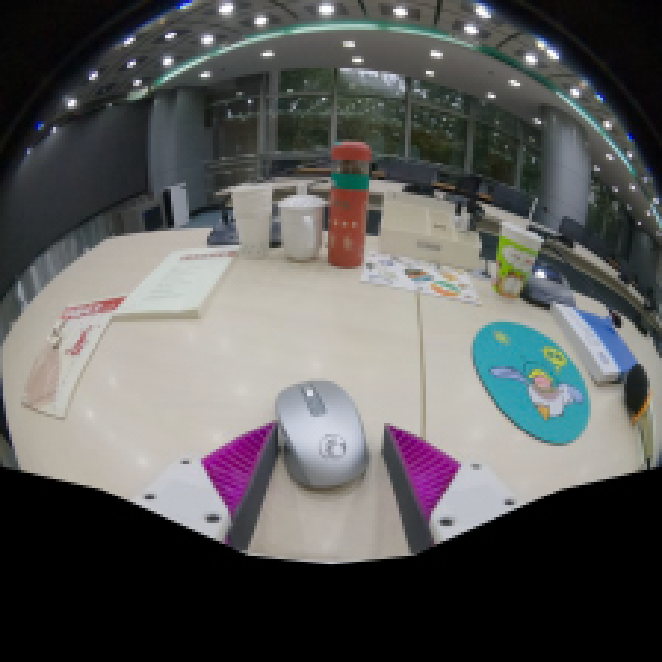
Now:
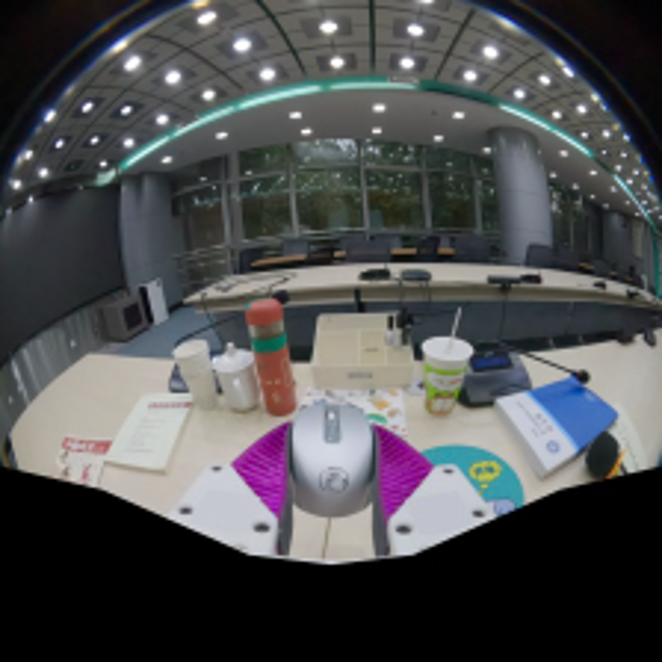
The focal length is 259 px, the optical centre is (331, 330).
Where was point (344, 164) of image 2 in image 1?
[390, 95]
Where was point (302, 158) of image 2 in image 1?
[348, 84]
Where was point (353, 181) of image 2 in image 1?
[395, 114]
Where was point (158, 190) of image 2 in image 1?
[192, 102]
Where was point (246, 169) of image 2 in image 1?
[287, 87]
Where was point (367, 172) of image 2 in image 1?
[413, 108]
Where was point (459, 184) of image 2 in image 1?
[503, 143]
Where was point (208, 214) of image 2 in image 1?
[240, 127]
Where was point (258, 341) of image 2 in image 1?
[341, 176]
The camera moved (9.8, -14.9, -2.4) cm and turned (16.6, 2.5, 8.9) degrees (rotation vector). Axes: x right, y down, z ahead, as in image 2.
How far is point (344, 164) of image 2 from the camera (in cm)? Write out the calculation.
Same point in image 1: (390, 95)
Lens distortion: too large to triangulate
Estimated depth: about 441.1 cm
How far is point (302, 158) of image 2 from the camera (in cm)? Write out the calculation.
Same point in image 1: (348, 84)
Lens distortion: too large to triangulate
Estimated depth: about 435.1 cm
